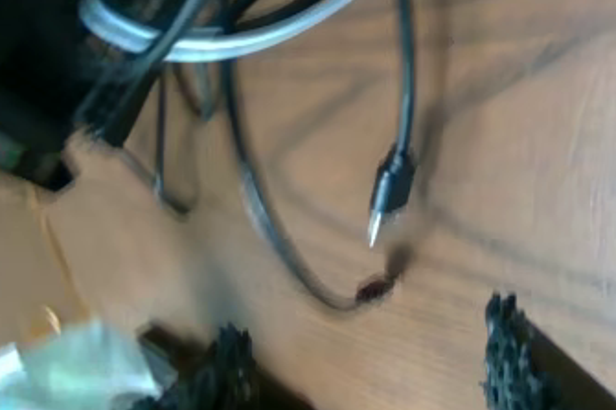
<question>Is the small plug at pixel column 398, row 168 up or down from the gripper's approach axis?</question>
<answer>down</answer>
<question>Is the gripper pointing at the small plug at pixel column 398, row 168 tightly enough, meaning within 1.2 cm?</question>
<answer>no</answer>
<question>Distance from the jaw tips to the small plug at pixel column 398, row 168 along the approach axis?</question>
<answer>roughly 11.9 cm</answer>
